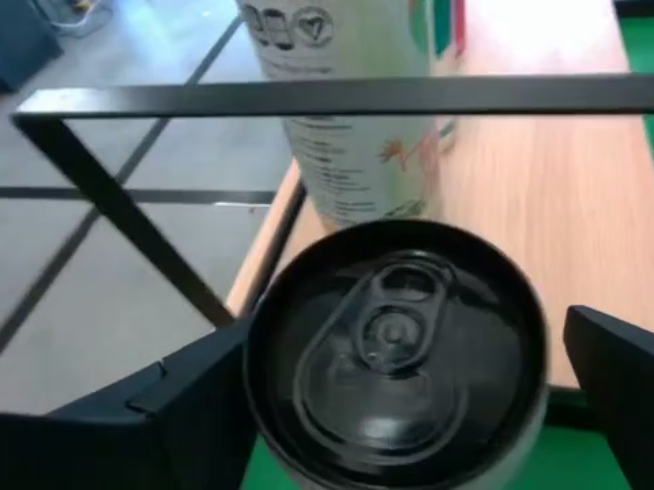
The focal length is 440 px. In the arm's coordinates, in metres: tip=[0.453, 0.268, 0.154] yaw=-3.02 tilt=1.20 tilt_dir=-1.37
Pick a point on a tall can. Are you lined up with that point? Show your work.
Tall can: at (322, 40)
Spot straight below the gripper: (423, 326)
Error right in the picture ≈ -0.015 m
Error up in the picture ≈ 0.055 m
Picture right, in the arm's axes = (cos(yaw), sin(yaw)) = (cos(-3.02), sin(-3.02)) = (-0.993, -0.121)
Picture up, in the arm's axes = (-sin(yaw), cos(yaw)) = (0.121, -0.993)
Move = error right × picture right + error up × picture up = -0.015 × (-0.993, -0.121) + 0.055 × (0.121, -0.993) = (0.022, -0.053) m
New position = tip + move = (0.453, 0.268) + (0.022, -0.053) = (0.475, 0.215) m
Distance to move = √(0.022² + (-0.053)²) = 0.057 m
Lined up (within 0.02 m)? 0.057 ≥ 0.02, so no
